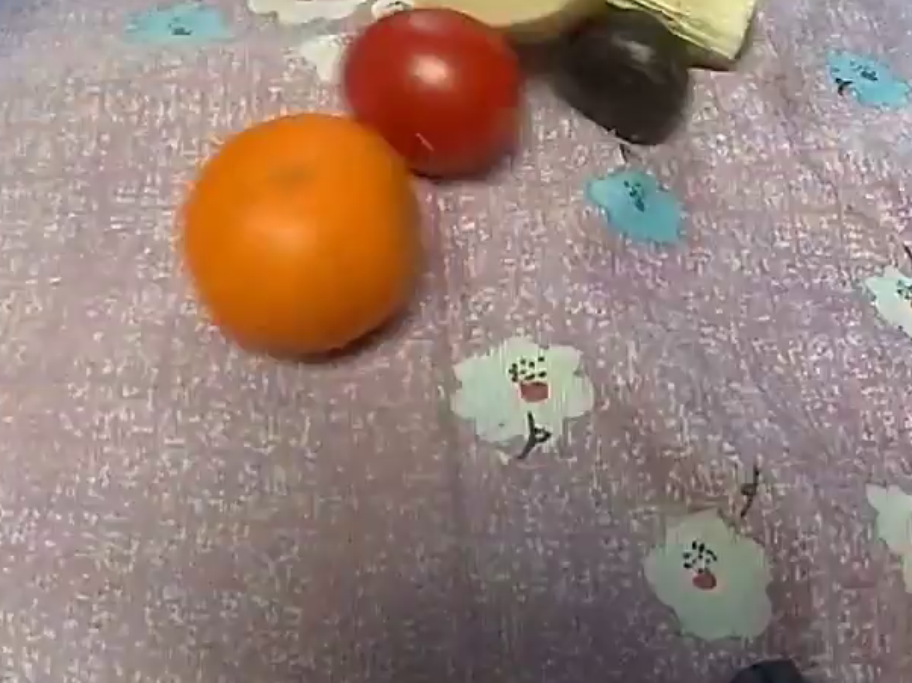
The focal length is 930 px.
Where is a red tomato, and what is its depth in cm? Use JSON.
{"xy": [429, 77], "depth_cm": 14.5}
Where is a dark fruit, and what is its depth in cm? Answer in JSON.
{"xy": [623, 64], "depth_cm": 15.8}
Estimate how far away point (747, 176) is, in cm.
16.2
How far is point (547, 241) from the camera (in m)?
0.15
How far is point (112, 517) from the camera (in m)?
0.12
